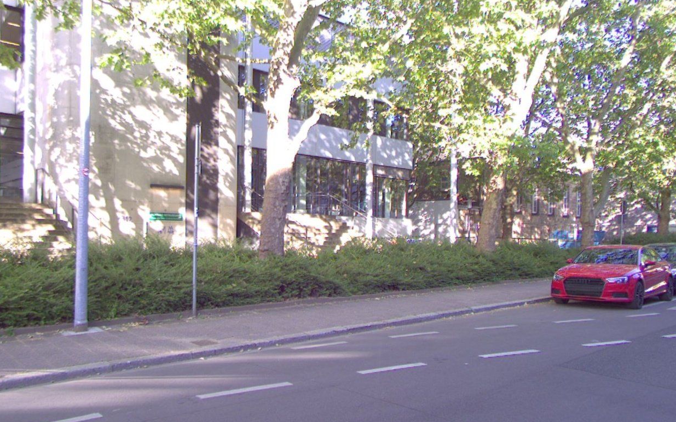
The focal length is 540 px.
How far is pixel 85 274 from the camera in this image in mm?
7523

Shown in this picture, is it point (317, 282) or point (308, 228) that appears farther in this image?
point (308, 228)

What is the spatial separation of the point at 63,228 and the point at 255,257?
689 centimetres

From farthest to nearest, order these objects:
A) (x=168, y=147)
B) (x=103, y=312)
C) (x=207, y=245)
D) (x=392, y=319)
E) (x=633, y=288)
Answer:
(x=168, y=147) > (x=633, y=288) > (x=207, y=245) > (x=392, y=319) > (x=103, y=312)

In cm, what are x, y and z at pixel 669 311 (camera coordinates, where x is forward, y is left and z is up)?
(1203, -673, -202)

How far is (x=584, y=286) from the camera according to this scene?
42.8 feet

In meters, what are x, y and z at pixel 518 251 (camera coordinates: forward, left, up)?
(18.32, -5.73, -1.26)

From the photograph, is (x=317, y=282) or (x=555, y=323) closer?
(x=555, y=323)

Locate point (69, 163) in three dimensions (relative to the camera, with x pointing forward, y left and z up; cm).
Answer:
(1564, 812, 141)

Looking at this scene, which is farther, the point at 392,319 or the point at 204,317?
the point at 392,319

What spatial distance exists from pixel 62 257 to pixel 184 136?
31.2 feet

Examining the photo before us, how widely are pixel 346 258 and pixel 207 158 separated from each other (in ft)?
25.3

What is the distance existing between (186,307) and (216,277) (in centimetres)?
99

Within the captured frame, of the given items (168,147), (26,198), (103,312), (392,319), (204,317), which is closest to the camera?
(103,312)

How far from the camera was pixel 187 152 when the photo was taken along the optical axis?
18194mm

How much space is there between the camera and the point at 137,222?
16748mm

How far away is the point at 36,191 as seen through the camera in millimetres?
16193

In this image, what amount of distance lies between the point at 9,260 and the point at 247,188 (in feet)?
42.7

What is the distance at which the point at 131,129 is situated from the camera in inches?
655

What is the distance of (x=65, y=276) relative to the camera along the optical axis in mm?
8062

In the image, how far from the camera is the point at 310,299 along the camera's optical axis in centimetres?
1112

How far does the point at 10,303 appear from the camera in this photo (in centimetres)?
714

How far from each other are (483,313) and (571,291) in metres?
3.05
